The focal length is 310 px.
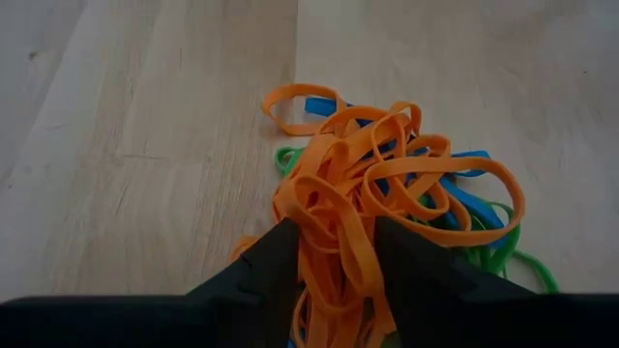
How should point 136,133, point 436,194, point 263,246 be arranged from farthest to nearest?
point 136,133 > point 436,194 > point 263,246

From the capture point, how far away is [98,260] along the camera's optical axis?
13.2cm

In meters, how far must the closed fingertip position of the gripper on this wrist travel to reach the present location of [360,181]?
0.024

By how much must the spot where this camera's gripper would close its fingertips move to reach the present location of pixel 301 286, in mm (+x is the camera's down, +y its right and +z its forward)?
(21, -14, 5)

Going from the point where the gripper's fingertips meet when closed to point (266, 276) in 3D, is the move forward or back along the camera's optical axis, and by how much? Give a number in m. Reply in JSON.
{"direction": "back", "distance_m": 0.044}

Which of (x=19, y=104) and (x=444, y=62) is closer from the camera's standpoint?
(x=19, y=104)

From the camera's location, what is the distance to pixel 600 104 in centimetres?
19.7

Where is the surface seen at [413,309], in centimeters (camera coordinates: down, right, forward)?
(3.3, 2.5, 7.7)

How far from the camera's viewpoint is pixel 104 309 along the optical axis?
0.035 m

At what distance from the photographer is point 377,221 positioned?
0.343ft

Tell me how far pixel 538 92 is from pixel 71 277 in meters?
0.271

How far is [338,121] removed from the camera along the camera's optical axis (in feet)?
0.493

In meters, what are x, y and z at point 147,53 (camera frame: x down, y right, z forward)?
(-0.071, -0.095, 0.179)

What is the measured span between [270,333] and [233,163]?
0.104m

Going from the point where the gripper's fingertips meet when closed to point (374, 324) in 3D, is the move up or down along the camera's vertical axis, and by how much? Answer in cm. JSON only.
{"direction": "down", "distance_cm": 2.9}

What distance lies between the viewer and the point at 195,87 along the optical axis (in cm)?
17.3

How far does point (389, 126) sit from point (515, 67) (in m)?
0.129

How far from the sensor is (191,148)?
158 mm

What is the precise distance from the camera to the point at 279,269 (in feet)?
0.232

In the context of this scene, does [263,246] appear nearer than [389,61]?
Yes

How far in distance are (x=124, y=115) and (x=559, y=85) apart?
263 millimetres

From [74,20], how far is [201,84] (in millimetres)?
90

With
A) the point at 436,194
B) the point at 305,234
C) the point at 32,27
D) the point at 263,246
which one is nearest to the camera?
the point at 263,246

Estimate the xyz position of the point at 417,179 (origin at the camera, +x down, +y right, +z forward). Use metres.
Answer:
(0.001, 0.043, 0.128)

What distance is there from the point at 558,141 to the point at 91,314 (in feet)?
0.746

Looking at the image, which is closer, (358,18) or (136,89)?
(136,89)

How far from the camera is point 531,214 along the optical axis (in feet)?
0.528
